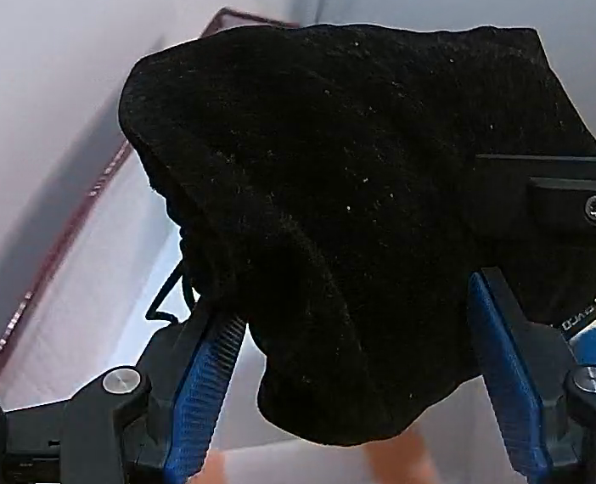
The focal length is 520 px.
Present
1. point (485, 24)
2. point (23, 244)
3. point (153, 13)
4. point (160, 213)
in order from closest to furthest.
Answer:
point (23, 244), point (153, 13), point (160, 213), point (485, 24)

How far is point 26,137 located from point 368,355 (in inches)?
5.54

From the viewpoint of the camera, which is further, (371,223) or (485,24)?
(485,24)

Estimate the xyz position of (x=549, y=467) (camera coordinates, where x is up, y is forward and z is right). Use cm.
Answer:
(-3.5, 6.6, 3.5)

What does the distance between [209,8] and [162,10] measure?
7.2cm

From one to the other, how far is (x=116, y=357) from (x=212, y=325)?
0.529 ft

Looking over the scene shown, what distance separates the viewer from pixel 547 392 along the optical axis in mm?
76

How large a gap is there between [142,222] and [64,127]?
0.210 feet

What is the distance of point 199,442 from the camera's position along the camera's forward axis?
87 millimetres

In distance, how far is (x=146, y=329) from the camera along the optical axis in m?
0.256

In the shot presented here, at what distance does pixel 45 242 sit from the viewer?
0.206m

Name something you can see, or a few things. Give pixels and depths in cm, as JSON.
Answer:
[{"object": "black knit hat", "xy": [361, 206], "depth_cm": 11.3}]

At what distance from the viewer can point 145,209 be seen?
24.3 centimetres

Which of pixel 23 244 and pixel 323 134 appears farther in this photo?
pixel 23 244

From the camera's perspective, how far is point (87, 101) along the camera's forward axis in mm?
206

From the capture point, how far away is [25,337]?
0.511 ft

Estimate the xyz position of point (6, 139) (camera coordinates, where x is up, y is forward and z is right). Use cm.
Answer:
(3.0, 15.8, -10.2)

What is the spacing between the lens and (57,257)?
0.554 feet
